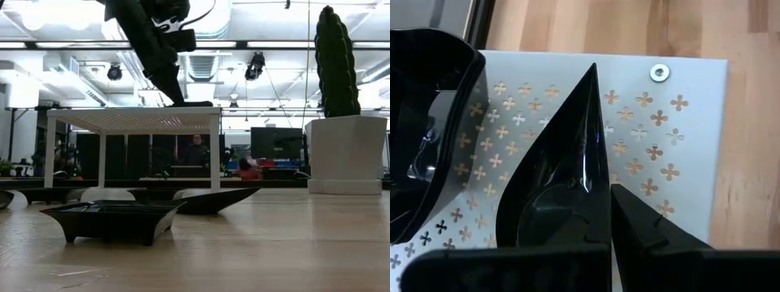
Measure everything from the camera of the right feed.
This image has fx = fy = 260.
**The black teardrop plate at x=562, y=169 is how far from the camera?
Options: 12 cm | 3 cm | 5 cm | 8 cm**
12 cm

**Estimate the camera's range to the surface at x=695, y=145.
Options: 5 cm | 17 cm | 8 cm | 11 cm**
11 cm

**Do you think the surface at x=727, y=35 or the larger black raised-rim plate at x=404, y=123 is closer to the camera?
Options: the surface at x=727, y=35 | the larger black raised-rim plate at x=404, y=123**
the larger black raised-rim plate at x=404, y=123

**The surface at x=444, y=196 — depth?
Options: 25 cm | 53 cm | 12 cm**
12 cm

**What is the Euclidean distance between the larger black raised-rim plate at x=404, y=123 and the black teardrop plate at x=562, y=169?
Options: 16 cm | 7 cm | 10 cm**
10 cm

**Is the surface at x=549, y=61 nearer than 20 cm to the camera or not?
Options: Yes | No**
Yes

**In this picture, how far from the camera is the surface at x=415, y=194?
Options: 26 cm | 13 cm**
13 cm

